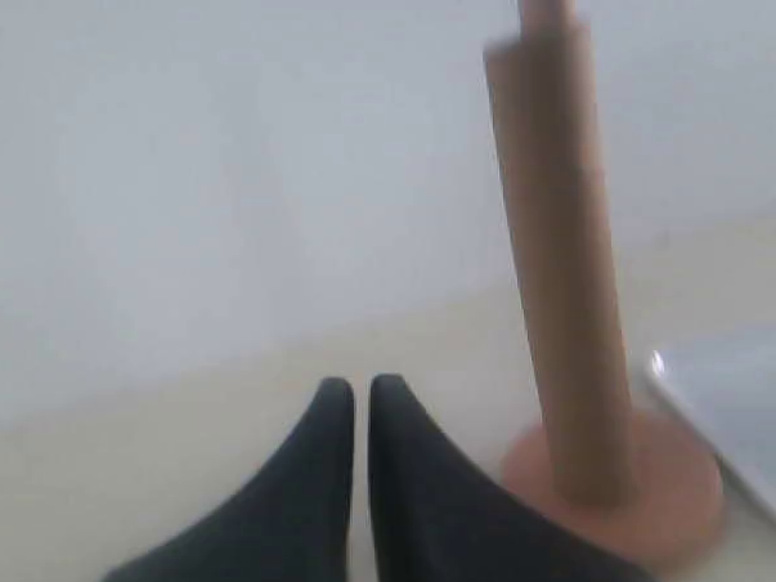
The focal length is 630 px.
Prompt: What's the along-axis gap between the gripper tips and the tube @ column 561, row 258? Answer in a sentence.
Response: Counting only the direction the gripper points, the tube @ column 561, row 258 is ahead of the jaw tips by 16.7 cm.

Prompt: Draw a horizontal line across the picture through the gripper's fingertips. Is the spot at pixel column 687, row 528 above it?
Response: Nope.

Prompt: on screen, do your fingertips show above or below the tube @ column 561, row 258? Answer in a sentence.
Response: In the shot, the fingertips are below the tube @ column 561, row 258.

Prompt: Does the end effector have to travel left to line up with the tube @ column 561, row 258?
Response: nope

